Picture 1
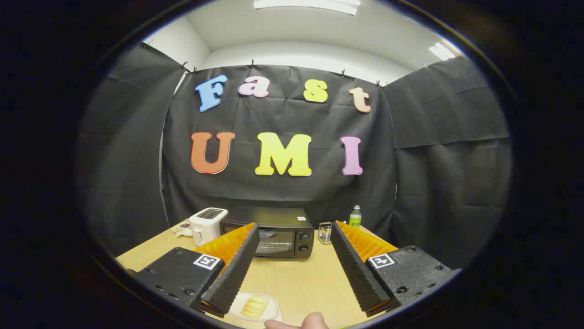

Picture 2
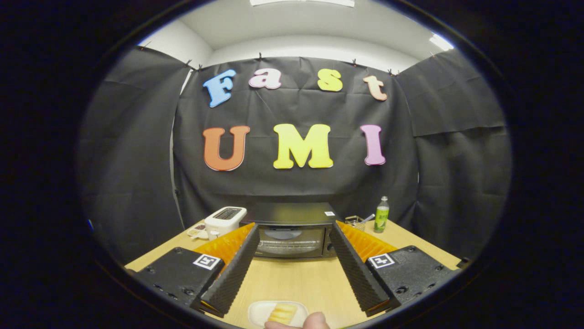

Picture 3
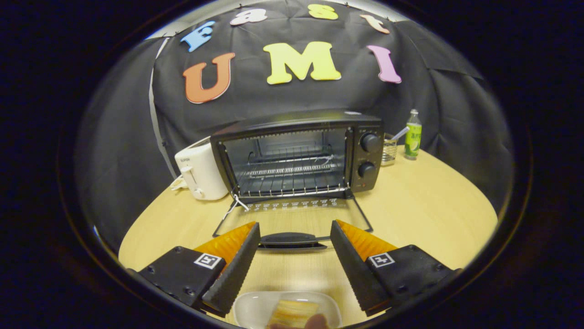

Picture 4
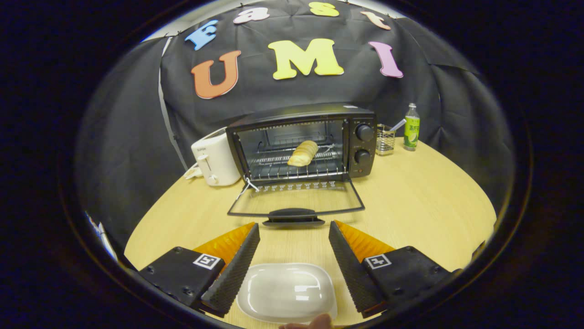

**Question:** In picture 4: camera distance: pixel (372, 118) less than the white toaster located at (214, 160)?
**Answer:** Yes.

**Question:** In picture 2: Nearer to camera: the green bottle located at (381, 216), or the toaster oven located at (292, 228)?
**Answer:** toaster oven

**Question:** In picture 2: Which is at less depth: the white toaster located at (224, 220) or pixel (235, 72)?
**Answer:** white toaster located at (224, 220)

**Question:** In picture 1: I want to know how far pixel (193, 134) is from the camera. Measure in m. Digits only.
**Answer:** 0.791

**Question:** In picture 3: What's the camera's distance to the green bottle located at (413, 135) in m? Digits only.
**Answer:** 0.384

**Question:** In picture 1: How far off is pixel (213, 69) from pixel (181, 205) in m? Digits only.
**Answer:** 1.249

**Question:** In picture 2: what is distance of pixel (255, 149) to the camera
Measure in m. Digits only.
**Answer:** 0.821

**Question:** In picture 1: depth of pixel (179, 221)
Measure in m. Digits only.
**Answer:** 0.704

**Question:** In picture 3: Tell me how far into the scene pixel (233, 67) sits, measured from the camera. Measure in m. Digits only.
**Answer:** 0.497

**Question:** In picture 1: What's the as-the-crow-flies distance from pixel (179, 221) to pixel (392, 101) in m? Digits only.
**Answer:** 2.011

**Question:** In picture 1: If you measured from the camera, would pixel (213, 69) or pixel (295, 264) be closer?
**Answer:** pixel (295, 264)

